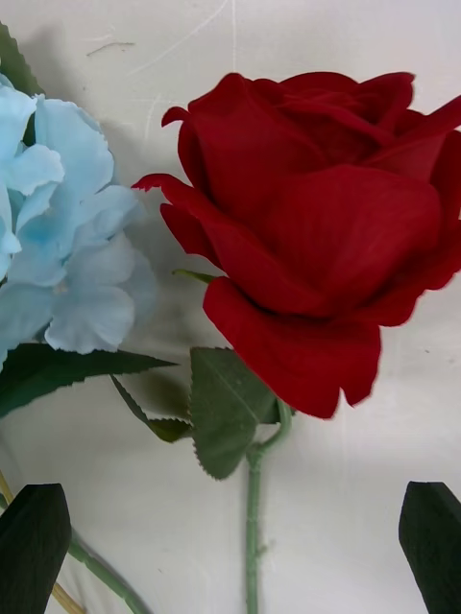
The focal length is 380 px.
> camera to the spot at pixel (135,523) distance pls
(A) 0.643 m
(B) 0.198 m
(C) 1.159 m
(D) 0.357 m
B
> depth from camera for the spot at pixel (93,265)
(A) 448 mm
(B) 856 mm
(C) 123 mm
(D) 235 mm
C
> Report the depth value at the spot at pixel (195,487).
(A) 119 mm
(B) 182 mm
B
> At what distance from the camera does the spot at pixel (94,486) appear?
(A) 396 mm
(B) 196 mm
B
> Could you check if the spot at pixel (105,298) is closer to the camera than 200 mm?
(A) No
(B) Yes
B
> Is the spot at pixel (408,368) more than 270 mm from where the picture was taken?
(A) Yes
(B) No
B
